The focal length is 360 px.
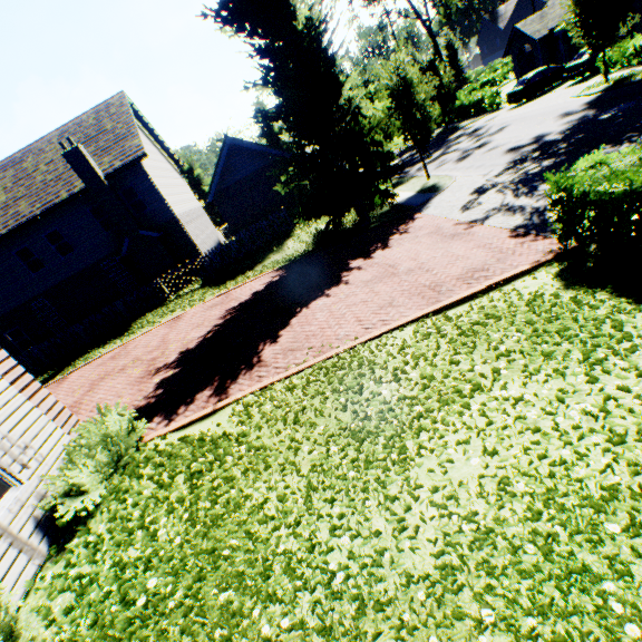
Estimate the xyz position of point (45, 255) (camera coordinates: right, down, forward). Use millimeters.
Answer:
(-16115, -3776, 21591)

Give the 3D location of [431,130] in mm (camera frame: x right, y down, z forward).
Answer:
(5886, -9982, 18950)

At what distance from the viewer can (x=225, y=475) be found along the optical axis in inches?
203

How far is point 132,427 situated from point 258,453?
10.6 ft

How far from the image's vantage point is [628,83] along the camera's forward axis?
17337 mm

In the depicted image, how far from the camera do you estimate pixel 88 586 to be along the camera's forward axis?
3967 millimetres

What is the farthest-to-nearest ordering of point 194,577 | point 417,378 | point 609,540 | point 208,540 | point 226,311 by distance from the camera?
1. point 226,311
2. point 417,378
3. point 208,540
4. point 194,577
5. point 609,540

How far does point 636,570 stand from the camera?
2.66 metres

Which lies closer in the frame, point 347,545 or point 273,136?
point 347,545

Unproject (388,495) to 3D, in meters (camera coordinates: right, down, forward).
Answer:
(0.79, 2.03, 4.05)

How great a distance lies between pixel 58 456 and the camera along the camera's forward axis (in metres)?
6.10

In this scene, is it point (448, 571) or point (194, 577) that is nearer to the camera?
point (448, 571)

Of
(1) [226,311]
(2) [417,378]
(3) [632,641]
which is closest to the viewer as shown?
(3) [632,641]

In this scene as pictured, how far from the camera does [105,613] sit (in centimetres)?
348

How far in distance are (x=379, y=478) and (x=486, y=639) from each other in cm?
187

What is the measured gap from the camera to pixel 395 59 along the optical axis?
688 inches

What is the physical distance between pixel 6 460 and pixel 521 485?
271 inches

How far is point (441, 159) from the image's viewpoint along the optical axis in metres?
24.4

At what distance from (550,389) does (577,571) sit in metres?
2.30

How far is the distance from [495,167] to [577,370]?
48.5 feet

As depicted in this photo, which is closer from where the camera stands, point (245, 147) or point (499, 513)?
point (499, 513)

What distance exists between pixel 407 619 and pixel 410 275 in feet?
27.0

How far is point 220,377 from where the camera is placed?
28.9 ft
